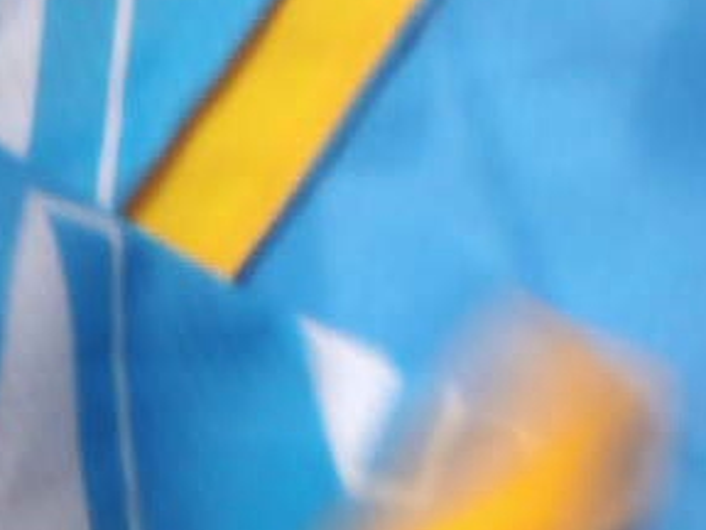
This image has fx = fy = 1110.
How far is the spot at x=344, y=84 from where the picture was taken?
0.174 m
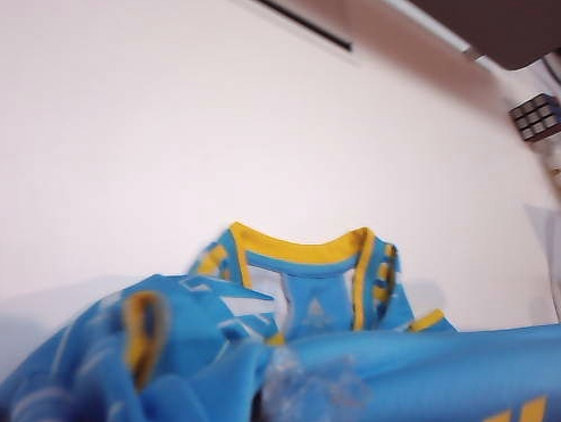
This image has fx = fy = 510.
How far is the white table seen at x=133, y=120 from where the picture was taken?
0.348 m
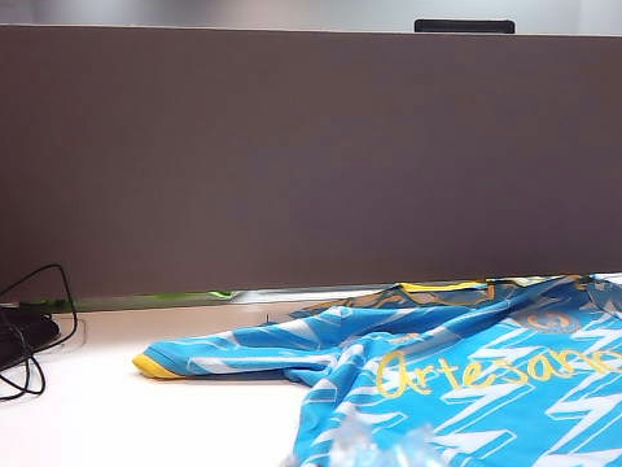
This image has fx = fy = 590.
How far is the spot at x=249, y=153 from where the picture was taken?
0.743 m
